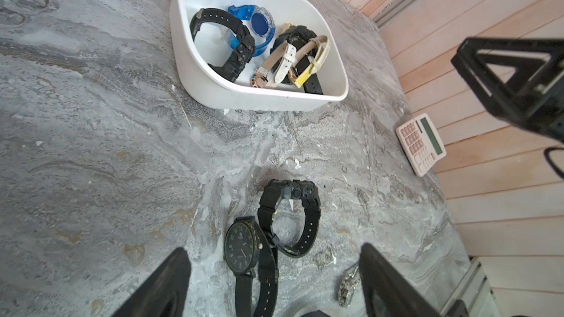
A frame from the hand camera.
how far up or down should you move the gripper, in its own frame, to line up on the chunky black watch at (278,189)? 66 mm down
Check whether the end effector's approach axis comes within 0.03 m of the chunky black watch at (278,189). no
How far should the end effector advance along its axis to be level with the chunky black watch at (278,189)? about 114 mm
